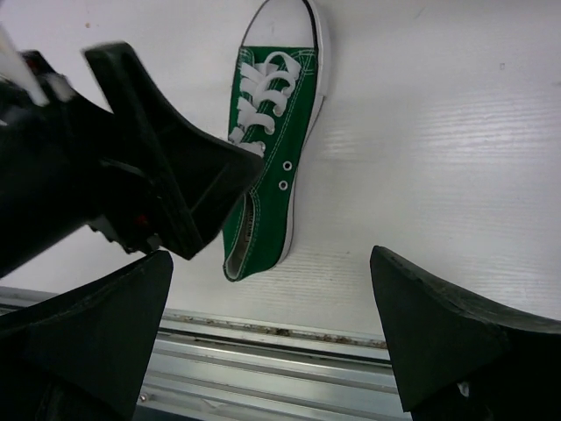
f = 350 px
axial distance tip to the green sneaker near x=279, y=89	18.8 centimetres
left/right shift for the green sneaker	right: 0.4 centimetres
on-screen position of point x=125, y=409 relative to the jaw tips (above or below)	below
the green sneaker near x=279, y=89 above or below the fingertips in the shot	above
